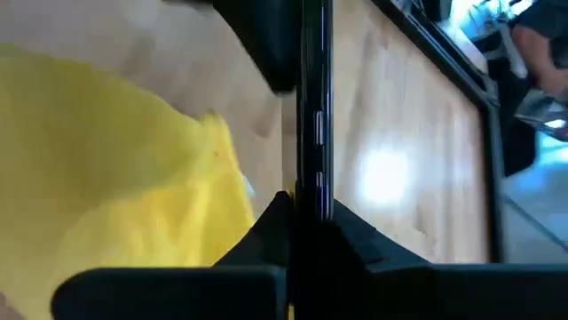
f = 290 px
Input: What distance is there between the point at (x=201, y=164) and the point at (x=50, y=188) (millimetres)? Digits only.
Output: 89
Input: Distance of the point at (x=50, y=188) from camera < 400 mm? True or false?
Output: True
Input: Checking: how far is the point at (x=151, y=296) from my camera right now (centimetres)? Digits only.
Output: 3.6
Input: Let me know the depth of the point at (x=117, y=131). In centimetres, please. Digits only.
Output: 18.2
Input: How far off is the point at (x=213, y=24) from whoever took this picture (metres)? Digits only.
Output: 0.262
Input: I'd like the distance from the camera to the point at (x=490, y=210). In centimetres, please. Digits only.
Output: 48.1
